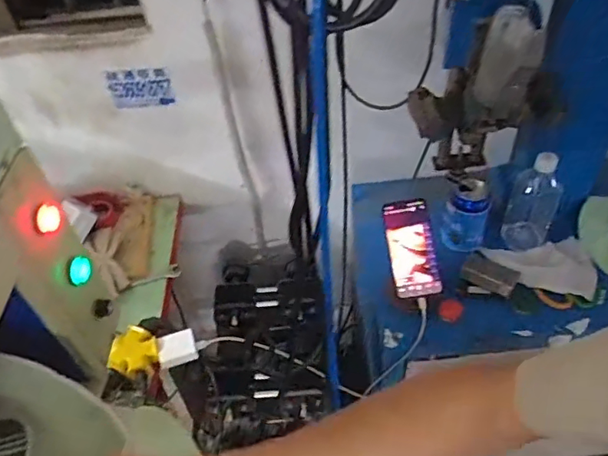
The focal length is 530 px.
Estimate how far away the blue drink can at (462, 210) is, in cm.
95.3
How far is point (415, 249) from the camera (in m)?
0.877
